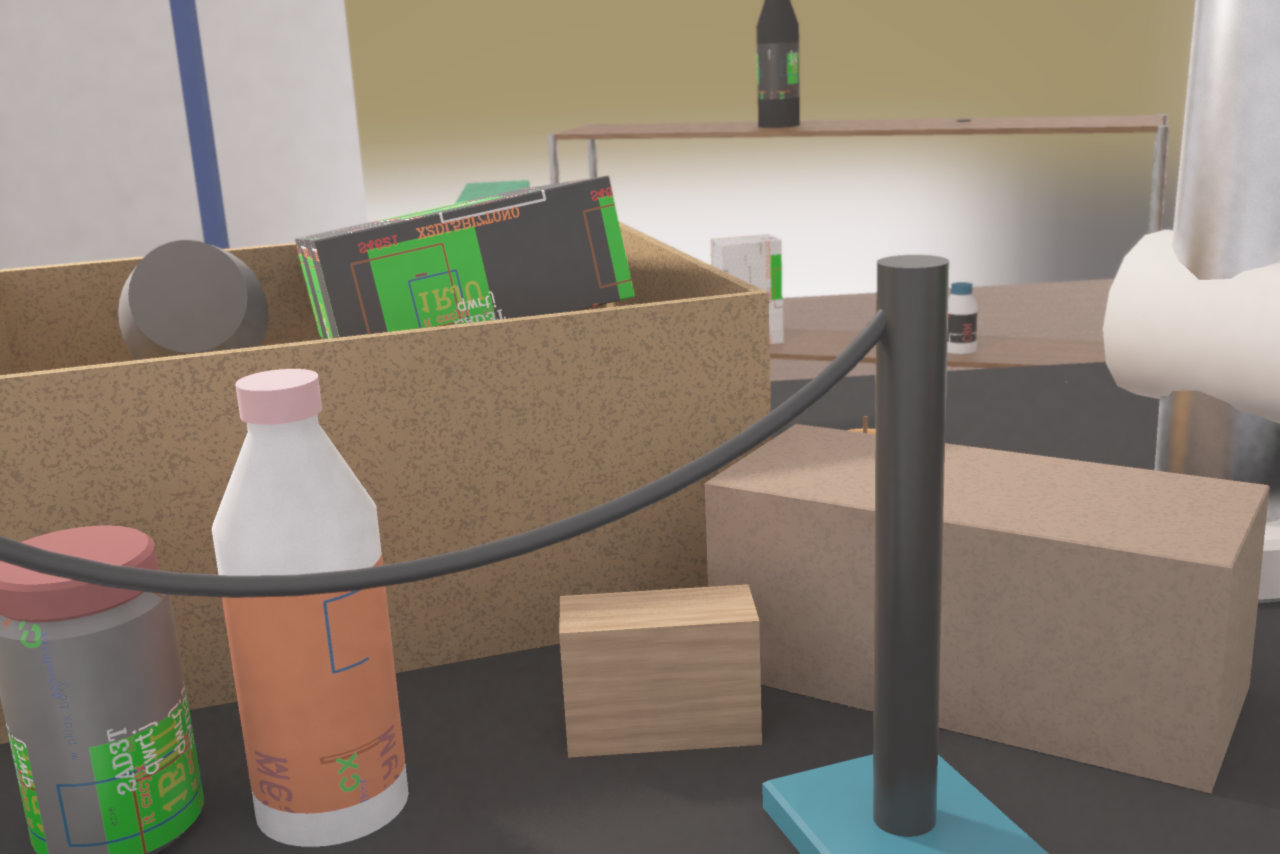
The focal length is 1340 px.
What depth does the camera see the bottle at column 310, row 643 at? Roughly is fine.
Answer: 0.50 m
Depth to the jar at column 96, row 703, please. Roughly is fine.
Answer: 0.50 m
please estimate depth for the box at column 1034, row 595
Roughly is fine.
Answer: 0.55 m
